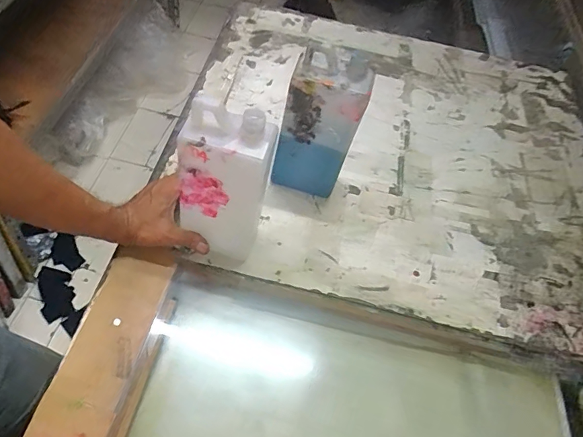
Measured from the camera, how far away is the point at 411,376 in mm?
561

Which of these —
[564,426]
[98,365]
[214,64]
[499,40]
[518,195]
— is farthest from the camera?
[499,40]

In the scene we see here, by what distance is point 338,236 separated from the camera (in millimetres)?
624

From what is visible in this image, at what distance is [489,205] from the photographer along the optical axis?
70.1 cm

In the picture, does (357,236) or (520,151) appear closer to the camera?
(357,236)

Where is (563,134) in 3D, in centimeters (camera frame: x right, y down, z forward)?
(47.8, -14.9, 82.0)

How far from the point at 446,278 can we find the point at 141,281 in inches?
15.92

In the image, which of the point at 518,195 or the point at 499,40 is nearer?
the point at 518,195

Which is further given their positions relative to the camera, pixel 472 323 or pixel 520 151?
pixel 520 151

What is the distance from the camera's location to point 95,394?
450mm

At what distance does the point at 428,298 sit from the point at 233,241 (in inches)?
10.50

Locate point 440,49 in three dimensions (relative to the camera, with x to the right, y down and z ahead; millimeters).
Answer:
(302, -346, 928)

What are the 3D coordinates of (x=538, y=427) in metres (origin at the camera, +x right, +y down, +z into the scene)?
(0.284, 0.241, 0.532)

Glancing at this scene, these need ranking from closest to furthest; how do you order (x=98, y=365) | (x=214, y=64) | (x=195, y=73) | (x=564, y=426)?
(x=98, y=365), (x=564, y=426), (x=214, y=64), (x=195, y=73)

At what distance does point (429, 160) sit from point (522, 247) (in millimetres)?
190

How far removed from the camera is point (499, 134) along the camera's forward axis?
798 millimetres

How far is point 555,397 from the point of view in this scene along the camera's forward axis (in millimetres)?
547

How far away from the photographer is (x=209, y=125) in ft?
1.437

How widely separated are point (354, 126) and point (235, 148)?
18.0cm

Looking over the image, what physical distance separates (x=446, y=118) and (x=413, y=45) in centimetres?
22.1

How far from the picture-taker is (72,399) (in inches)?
17.43

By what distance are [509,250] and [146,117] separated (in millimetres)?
1467

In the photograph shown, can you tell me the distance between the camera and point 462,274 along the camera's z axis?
2.045 ft
